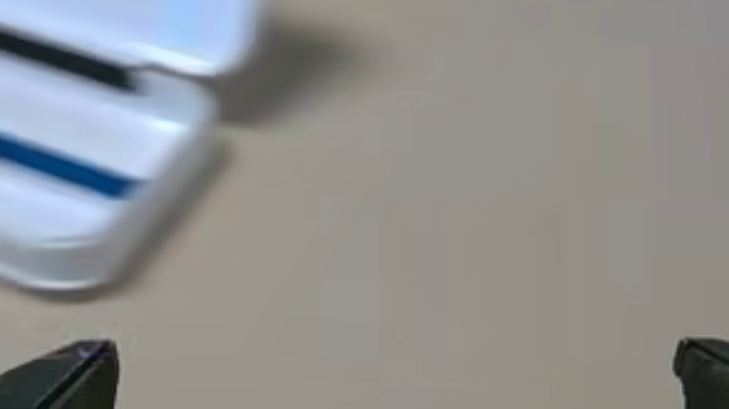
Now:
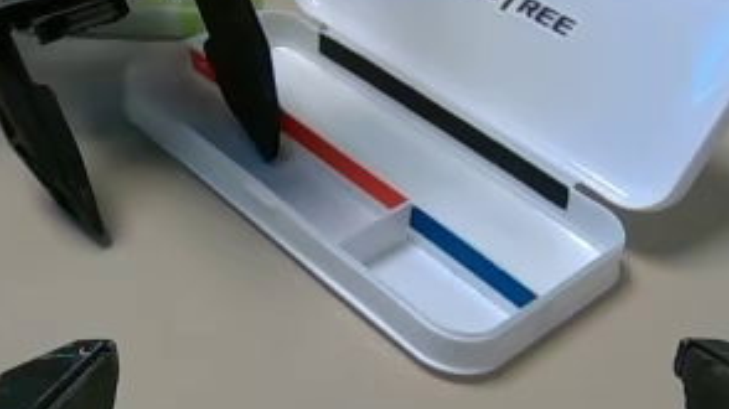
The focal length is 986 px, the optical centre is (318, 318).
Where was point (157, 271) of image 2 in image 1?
out of view
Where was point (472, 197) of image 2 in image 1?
[38, 109]
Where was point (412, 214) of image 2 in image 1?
out of view
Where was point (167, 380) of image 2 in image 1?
out of view
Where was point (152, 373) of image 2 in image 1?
out of view
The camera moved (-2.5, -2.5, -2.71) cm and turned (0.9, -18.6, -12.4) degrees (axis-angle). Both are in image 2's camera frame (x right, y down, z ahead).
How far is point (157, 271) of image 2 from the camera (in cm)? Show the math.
Same point in image 1: out of view, so can't triangulate
Depth: about 32.7 cm
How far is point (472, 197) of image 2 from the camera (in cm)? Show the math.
Same point in image 1: (38, 109)
Lens distortion: small
Without the rotation = (38, 109) rotated by (-0.9, 18.6, 12.4) degrees = (411, 112)
Parallax in y = 112 - 197 = -85 px
Pixels from centre = 112 - 318 = -206 px
Depth = (focal length * move down - pixels from centre * move ahead) / parallax = (986 * (-2.5) - (-206) * (-2.71)) / (-85) = (-2465 - 558.26) / (-85) = -3023.26 / (-85) = 35.6 cm
